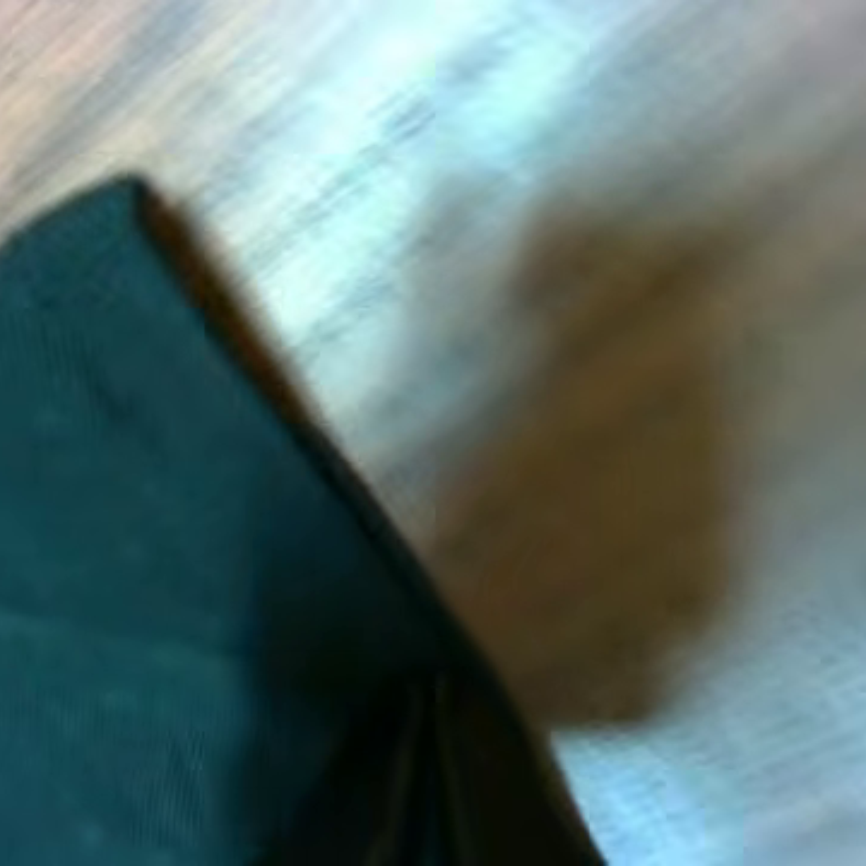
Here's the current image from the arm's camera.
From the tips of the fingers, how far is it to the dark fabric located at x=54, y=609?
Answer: approx 5.3 cm
